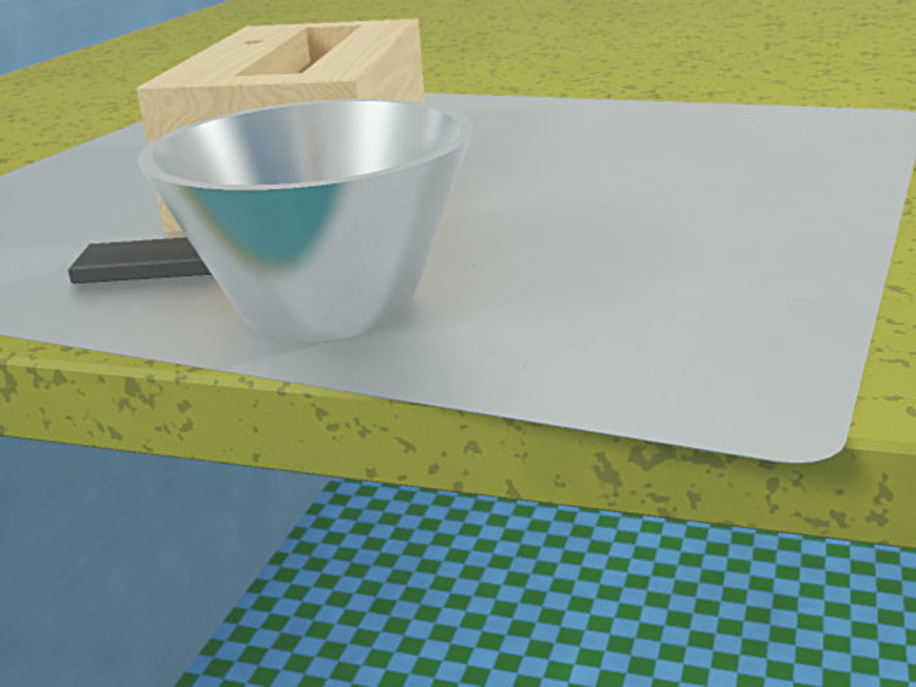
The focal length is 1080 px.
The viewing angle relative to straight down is 64 degrees.
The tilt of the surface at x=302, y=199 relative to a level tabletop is 68 degrees.
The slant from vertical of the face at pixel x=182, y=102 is 0 degrees.
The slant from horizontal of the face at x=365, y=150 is 68 degrees.
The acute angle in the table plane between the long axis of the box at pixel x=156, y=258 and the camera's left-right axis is 1 degree.
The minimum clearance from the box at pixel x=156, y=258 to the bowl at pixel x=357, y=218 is 2.3cm.
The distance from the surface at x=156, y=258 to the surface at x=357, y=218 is 11.7cm.
